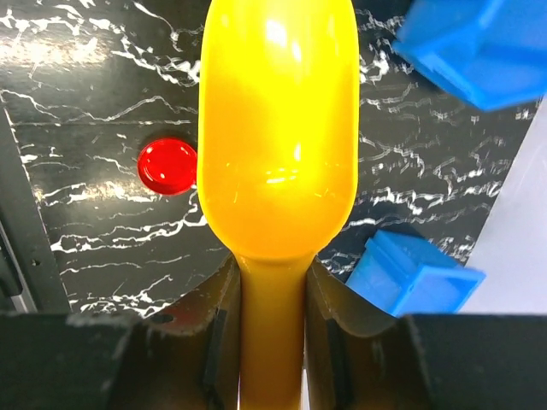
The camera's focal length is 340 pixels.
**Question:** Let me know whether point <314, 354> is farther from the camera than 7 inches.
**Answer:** Nope.

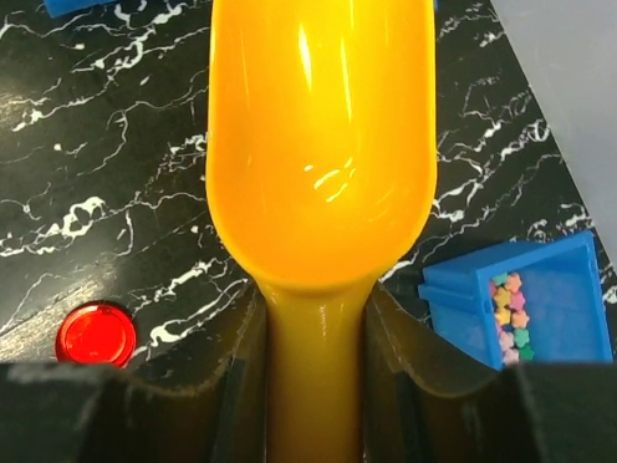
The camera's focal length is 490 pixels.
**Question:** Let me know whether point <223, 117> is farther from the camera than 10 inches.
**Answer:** Nope.

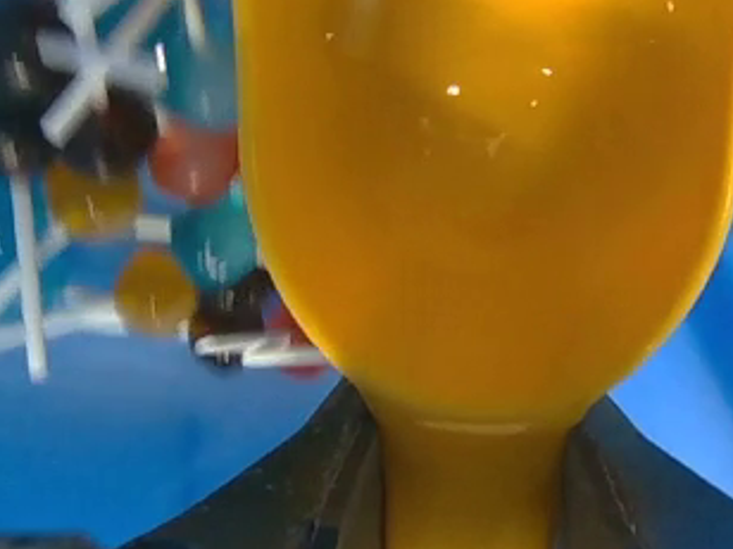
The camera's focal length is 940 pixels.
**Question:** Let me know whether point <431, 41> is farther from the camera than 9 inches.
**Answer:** Nope.

